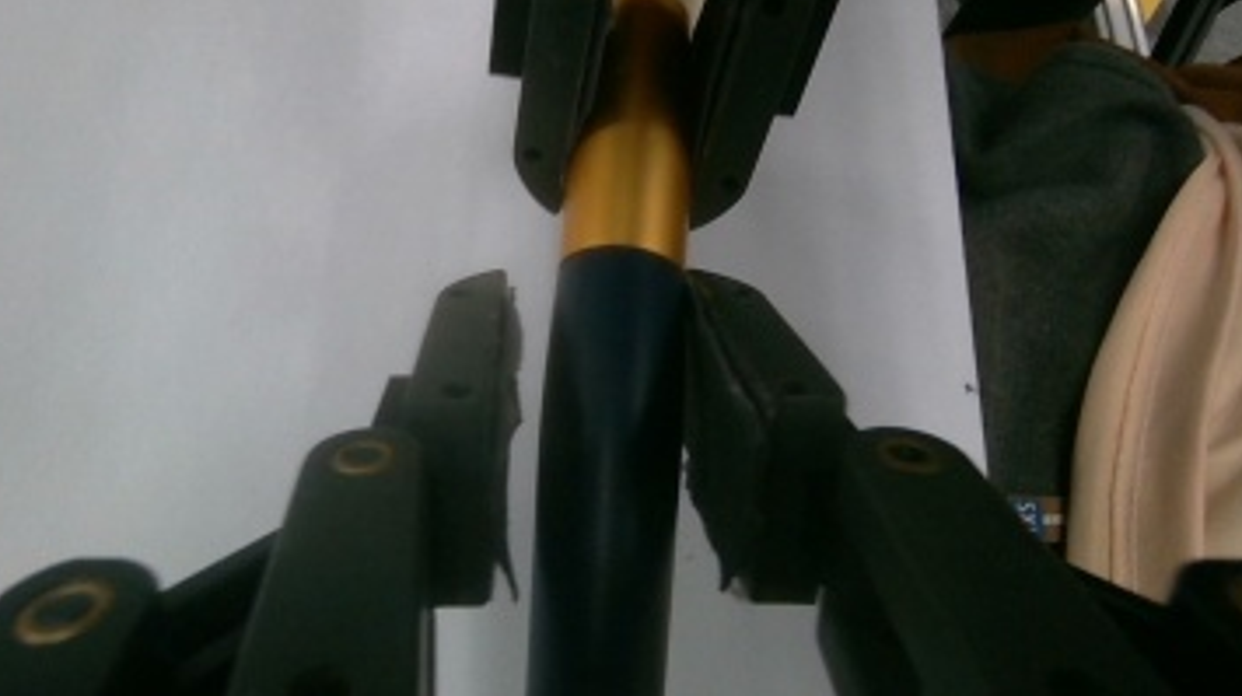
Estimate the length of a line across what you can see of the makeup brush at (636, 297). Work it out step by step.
Physical size ≈ 1.4 cm
Edge pixels: (559, 292), (685, 301)
Size in pixels = sqrt((685 - 559)^2 + (301 - 292)^2) = 126 px
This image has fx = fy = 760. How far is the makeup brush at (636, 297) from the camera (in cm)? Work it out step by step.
Depth = focal length * physical size / size in pixels = 760 * 1.4 / 126 = 8.4 cm
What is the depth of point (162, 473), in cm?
13.7
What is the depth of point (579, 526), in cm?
7.8
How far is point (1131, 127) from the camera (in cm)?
24.5
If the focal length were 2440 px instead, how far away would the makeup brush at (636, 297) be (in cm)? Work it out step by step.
Depth = focal length * physical size / size in pixels = 2440 * 1.4 / 126 = 27.1 cm
